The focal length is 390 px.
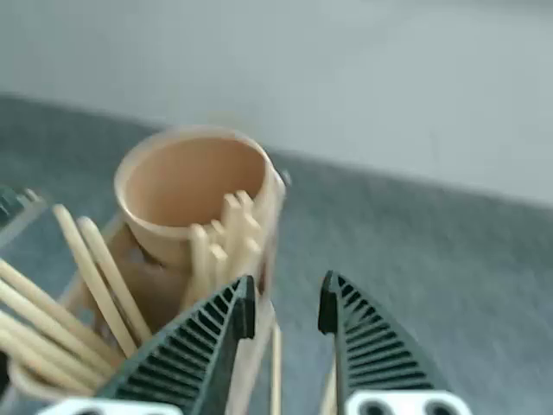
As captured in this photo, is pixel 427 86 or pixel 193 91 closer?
pixel 427 86

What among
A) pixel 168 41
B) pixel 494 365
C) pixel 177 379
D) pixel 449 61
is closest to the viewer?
pixel 177 379

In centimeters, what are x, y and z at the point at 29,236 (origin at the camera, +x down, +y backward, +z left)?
(2.8, -38.5, 25.3)

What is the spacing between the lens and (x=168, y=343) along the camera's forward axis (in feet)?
0.301

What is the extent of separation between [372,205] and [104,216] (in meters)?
0.288

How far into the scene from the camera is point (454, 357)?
319mm

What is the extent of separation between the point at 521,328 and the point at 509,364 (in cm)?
3.9

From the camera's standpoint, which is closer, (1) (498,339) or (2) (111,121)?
(1) (498,339)

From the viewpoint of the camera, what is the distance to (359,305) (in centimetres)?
10.5

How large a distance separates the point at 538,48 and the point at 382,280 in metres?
0.254

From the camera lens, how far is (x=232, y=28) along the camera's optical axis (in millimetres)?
436

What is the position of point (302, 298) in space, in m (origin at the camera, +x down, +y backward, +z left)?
(0.081, -0.349, -0.015)

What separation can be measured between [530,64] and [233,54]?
12.05 inches

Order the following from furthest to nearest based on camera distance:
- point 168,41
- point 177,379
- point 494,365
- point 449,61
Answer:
point 168,41
point 449,61
point 494,365
point 177,379

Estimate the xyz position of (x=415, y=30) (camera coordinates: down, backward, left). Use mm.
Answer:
(-169, -374, -123)

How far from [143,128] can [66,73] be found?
0.154m

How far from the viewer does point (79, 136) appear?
1.681ft

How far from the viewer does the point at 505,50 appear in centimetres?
36.0

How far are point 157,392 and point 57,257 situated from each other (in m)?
0.345

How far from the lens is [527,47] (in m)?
0.354

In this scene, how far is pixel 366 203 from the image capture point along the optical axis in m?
0.438

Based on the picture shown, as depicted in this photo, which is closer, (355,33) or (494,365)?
(494,365)

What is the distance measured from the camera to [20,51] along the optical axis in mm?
563
